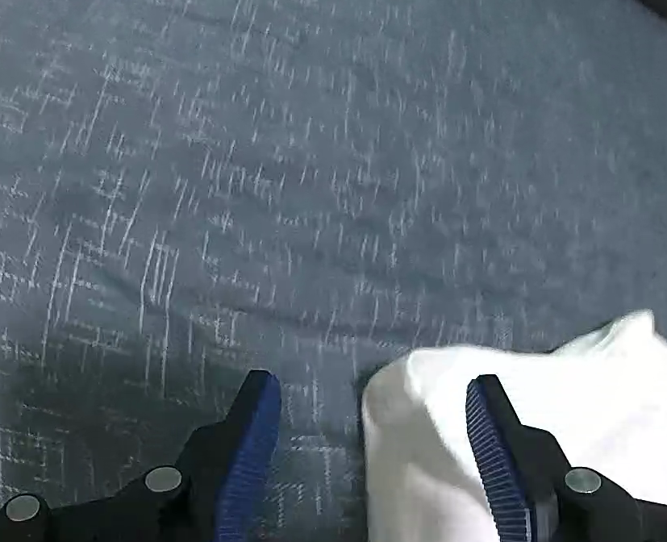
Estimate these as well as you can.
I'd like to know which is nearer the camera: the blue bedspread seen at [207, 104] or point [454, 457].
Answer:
Looks like point [454, 457].
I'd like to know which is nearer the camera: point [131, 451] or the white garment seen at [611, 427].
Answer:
Looks like point [131, 451].
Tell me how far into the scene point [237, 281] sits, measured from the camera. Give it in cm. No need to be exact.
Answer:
About 16 cm from the camera.
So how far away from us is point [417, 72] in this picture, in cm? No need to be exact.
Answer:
That's 25 cm.
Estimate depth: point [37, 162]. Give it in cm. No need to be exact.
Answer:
I'd say 14 cm.
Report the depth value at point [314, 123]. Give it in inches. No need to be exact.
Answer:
Maybe 8 in.
